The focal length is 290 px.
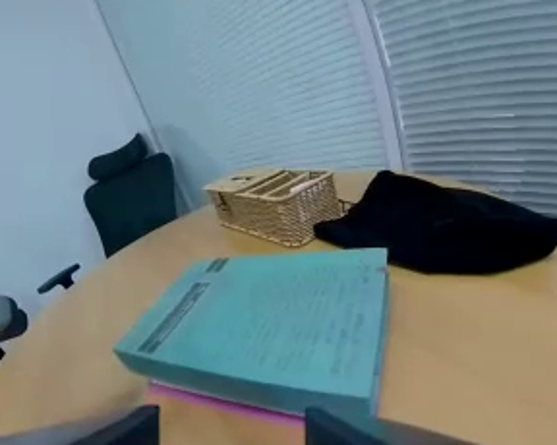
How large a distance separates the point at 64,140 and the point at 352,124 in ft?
4.151

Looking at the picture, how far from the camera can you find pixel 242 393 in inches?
7.77

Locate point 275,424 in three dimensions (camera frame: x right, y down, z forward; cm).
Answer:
(0.2, 16.5, 20.8)

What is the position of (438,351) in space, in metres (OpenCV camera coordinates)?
(0.144, 0.108, 0.232)

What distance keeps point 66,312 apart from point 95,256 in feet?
2.980

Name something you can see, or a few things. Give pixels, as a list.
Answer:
- pink book (219, 403)

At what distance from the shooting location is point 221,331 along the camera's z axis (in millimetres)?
237

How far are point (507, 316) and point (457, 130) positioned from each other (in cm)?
46.7

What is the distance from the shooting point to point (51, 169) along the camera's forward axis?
3.732 feet

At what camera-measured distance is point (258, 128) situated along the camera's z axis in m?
0.904

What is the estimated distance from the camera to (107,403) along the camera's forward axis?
0.264 m

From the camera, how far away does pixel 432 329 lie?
25.5 cm

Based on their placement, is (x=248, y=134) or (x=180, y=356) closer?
(x=180, y=356)

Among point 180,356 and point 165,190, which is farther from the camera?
point 165,190

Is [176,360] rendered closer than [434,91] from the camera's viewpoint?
Yes

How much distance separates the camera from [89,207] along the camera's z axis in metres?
1.252

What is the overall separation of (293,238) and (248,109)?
0.571 metres

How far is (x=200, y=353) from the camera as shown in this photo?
0.219m
